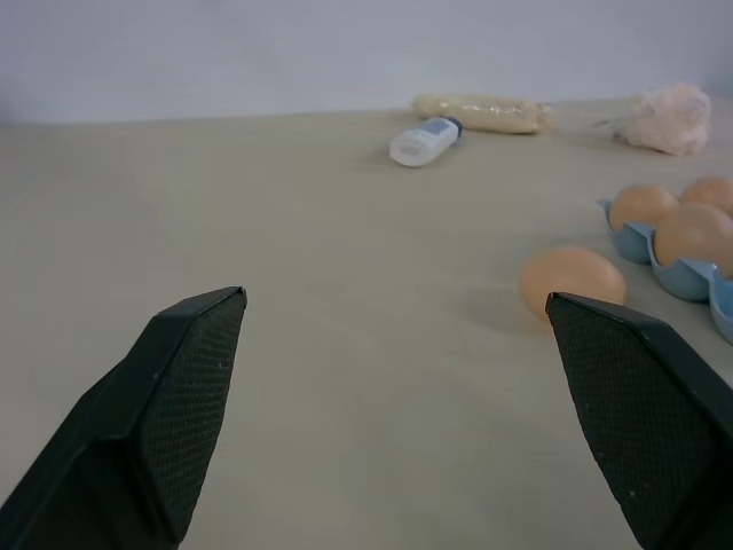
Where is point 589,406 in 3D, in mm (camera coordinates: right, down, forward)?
(42, 24, 84)

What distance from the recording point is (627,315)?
78mm

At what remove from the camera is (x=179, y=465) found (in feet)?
0.22

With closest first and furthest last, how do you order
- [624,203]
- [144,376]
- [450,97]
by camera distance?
[144,376], [624,203], [450,97]

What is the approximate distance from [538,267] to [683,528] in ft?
0.59

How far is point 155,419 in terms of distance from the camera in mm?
61

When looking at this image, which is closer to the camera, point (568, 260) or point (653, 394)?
point (653, 394)

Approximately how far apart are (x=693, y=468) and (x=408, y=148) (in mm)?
437

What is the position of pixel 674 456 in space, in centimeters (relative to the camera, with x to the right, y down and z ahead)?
(4.4, 2.5, 6.3)

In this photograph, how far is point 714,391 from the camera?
6.1 centimetres

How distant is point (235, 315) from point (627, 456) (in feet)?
0.25

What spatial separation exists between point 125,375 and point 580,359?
0.08 metres

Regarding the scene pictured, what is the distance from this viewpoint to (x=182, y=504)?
0.07m

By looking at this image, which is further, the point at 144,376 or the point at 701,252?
the point at 701,252

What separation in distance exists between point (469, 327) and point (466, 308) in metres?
0.02

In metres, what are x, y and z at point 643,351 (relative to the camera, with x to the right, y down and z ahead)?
(0.043, 0.012, 0.069)

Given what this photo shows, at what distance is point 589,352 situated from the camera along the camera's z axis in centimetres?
8.5

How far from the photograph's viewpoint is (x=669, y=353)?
68mm

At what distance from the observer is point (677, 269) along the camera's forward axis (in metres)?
0.24

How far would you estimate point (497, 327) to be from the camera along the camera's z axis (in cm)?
23.3

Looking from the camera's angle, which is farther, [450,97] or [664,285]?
[450,97]

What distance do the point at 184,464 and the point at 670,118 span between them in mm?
637

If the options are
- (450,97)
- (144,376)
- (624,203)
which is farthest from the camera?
(450,97)
